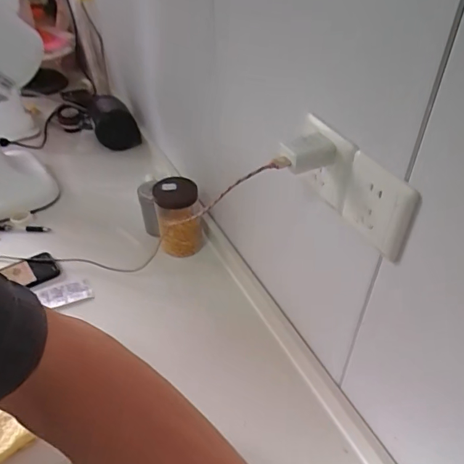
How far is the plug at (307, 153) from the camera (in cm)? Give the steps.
Edge pixels: (280, 158), (333, 143)
True size ≈ 5.7 cm
Size in pixels = √((333 − 280)² + (158 − 143)²) = 55 px
Focal length ≈ 430 px
Distance from the camera = focal length × true size / size in pixels = 430 × 5.7 / 55 = 44.6 cm
